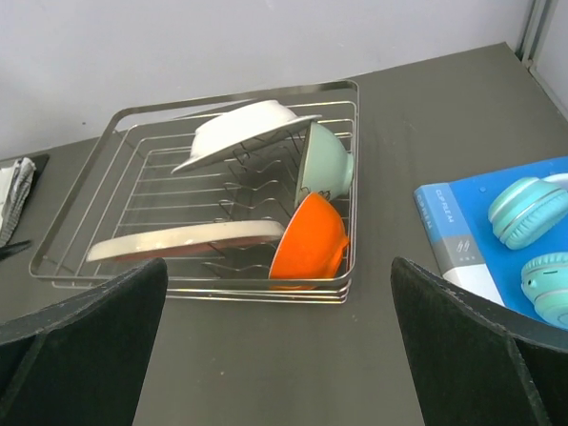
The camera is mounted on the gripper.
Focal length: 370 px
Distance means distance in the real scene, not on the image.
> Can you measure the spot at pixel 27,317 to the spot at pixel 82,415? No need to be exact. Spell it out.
Three centimetres
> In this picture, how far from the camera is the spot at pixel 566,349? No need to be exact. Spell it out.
Six centimetres
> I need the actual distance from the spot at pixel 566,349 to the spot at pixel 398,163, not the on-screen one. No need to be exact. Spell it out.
Fifty-two centimetres
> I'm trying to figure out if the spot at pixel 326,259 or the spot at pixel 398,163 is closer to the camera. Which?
The spot at pixel 326,259
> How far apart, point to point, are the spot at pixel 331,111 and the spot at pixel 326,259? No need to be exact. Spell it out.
Thirty-six centimetres
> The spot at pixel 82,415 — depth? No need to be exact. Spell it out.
Nine centimetres
